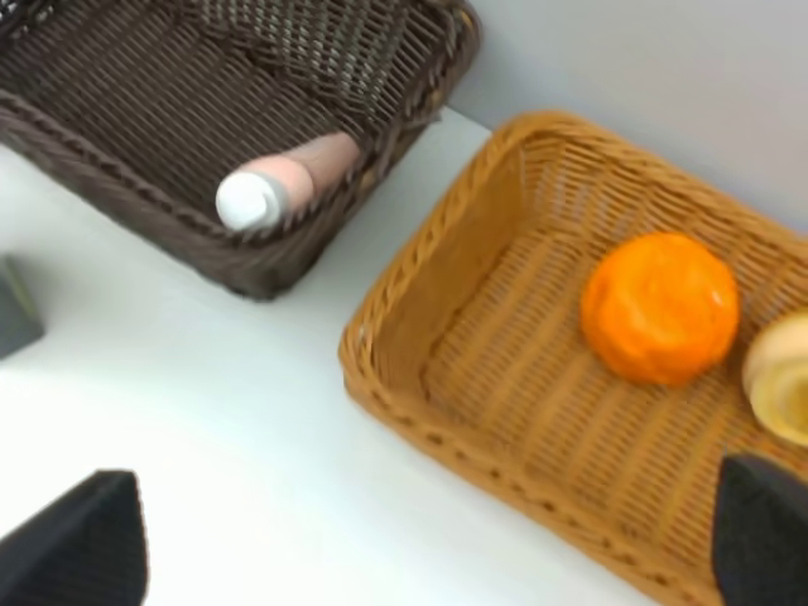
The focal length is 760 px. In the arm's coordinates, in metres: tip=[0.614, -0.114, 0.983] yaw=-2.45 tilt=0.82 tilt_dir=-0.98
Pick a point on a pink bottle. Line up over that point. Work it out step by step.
Pink bottle: at (297, 177)
Spot straight below the gripper: (355, 601)
Offset right in the picture ≈ -0.033 m
Offset up in the picture ≈ 0.165 m
Picture right, in the arm's axes = (cos(yaw), sin(yaw)) = (cos(-2.45), sin(-2.45)) = (-0.770, -0.638)
Picture up, in the arm's axes = (-sin(yaw), cos(yaw)) = (0.638, -0.770)
Move = offset right × picture right + offset up × picture up = -0.033 × (-0.770, -0.638) + 0.165 × (0.638, -0.770) = (0.131, -0.106) m
Goal = tip + move = (0.614, -0.114) + (0.131, -0.106) = (0.745, -0.220) m
Length of the move = √(0.131² + (-0.106)²) = 0.169 m
Lined up before moving (within 0.02 m)? 0.169 ≥ 0.02, so no
